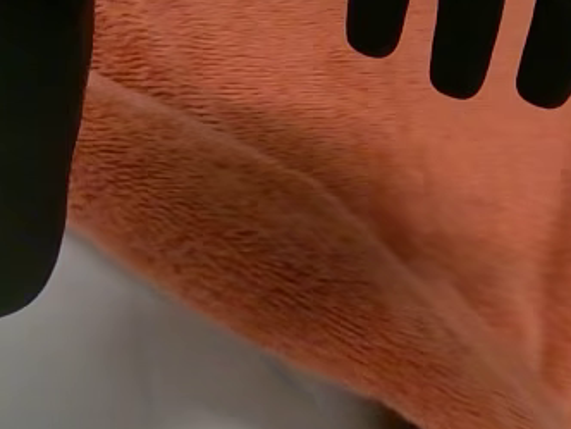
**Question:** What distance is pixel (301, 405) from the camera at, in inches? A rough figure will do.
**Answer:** The camera is 8 inches from pixel (301, 405).

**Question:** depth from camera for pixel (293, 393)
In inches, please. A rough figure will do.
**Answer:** Its depth is about 8 inches.

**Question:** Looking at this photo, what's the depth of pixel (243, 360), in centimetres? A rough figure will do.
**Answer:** Pixel (243, 360) sits about 19 centimetres away.

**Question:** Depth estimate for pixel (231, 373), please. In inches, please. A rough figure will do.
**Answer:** Somewhere near 8 inches.

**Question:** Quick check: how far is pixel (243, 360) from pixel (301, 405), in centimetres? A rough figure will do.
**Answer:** Looks like 2 centimetres.

